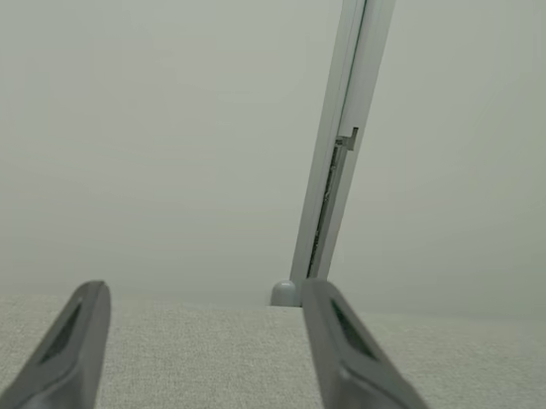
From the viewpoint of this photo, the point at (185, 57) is 0.69 m away.
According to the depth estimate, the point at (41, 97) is 0.67 m from the camera.
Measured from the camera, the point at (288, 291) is 0.83 m away.
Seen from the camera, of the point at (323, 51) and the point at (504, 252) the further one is the point at (504, 252).
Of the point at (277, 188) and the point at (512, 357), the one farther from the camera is the point at (277, 188).
